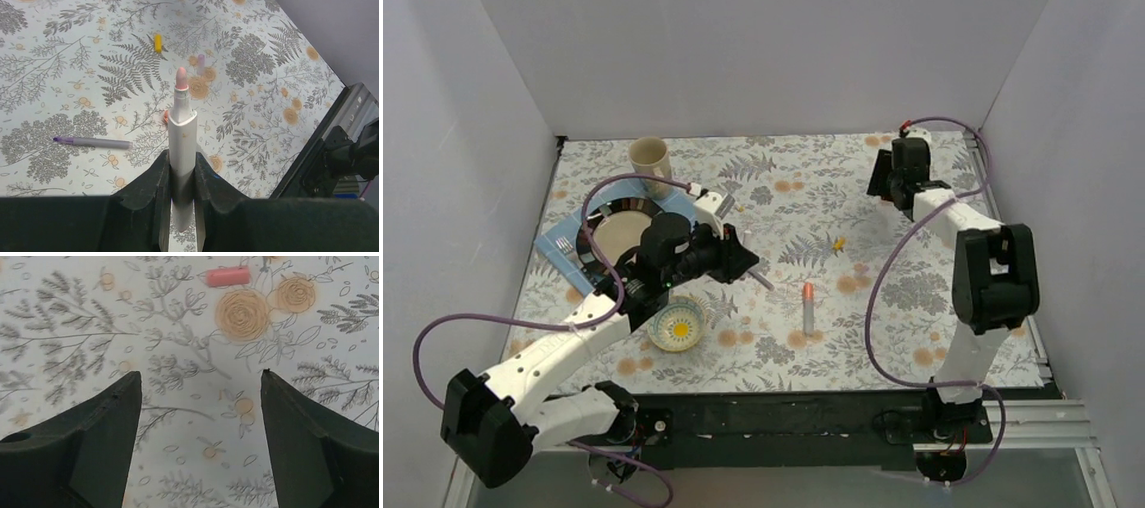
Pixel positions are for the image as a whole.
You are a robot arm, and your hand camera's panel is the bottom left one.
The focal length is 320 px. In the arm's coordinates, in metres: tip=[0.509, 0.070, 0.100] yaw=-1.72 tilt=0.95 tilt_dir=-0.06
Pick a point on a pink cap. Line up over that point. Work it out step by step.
Pink cap: at (228, 276)
Going straight down, the gripper lands at: (217, 372)
Offset right in the image ~ 0.009 m
Offset up in the image ~ 0.070 m
Image right, in the arm's axes = (cos(yaw), sin(yaw)) = (cos(-1.72), sin(-1.72)) = (-0.149, -0.989)
Image up, in the arm's axes = (-sin(yaw), cos(yaw)) = (0.989, -0.149)
Move = offset right * image right + offset up * image up = 0.009 * (-0.149, -0.989) + 0.070 * (0.989, -0.149) = (0.068, -0.019) m
Goal = tip + move = (0.509, 0.070) + (0.068, -0.019) = (0.577, 0.051) m
Length of the move = sqrt(0.068**2 + (-0.019)**2) = 0.071 m
Already lined up (within 0.02 m)? 0.071 >= 0.02, so no
